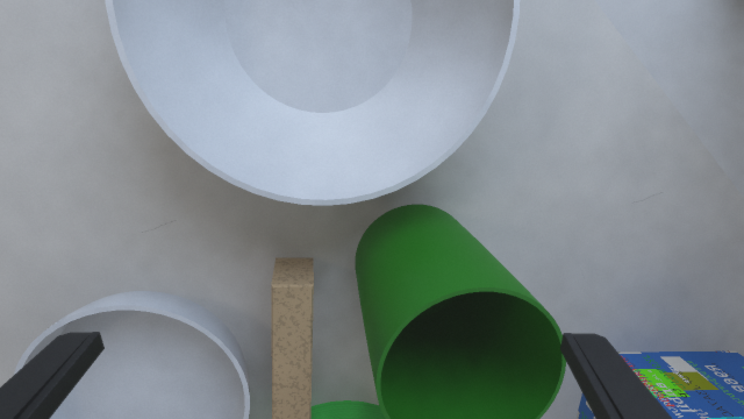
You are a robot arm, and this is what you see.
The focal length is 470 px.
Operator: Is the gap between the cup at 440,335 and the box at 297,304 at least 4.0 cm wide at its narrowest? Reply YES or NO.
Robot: NO
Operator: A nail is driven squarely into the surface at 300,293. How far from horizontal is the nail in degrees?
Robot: roughly 90°
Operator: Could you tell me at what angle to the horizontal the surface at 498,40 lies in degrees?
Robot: roughly 70°
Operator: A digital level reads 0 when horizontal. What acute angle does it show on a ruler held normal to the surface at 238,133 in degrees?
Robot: roughly 39°
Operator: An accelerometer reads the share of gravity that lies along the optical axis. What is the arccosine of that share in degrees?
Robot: roughly 19°
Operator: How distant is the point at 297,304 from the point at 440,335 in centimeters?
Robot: roughly 6.9 cm
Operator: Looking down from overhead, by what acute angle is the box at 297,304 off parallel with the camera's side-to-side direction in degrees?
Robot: roughly 87°
